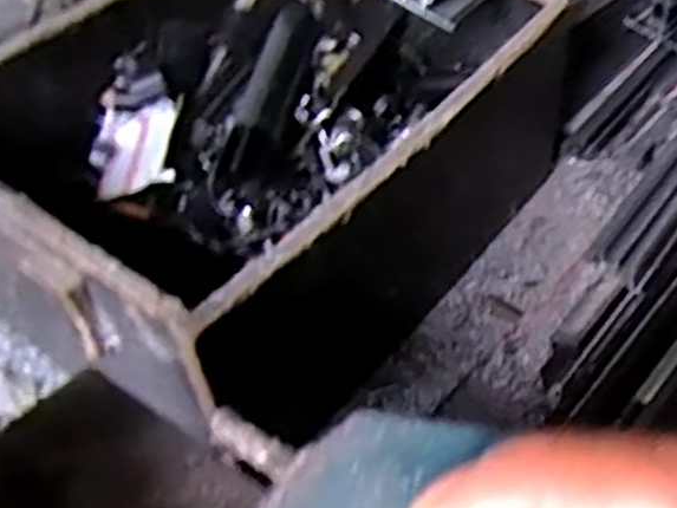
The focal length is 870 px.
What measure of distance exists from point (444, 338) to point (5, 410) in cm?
32.9

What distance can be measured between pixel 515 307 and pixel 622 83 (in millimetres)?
260

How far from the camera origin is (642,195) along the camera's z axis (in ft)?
2.175

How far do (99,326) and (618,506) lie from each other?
47.6 centimetres

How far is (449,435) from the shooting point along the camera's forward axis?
180 millimetres

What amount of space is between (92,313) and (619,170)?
0.486 m

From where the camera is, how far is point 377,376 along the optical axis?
68.0cm

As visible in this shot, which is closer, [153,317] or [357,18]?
[153,317]

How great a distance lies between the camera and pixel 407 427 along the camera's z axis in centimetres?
19.4

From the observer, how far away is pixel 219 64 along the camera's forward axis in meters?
0.702

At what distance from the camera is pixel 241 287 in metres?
0.492

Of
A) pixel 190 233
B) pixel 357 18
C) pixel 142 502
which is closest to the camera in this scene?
pixel 142 502

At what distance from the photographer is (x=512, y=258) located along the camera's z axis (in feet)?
2.445

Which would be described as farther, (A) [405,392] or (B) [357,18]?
(B) [357,18]

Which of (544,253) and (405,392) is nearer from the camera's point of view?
(405,392)

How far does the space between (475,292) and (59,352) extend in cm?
33.0

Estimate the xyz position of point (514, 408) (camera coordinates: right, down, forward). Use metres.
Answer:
(0.126, 0.111, 0.610)

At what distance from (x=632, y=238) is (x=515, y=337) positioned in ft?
0.390

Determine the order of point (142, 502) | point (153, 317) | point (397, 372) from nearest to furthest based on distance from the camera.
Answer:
point (142, 502)
point (153, 317)
point (397, 372)

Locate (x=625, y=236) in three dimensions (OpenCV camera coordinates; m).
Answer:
(0.221, -0.013, 0.643)

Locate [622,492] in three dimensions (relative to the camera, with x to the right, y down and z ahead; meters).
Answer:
(0.041, 0.034, 0.120)

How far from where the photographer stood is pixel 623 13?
0.833m

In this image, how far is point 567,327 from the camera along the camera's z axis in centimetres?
62.4
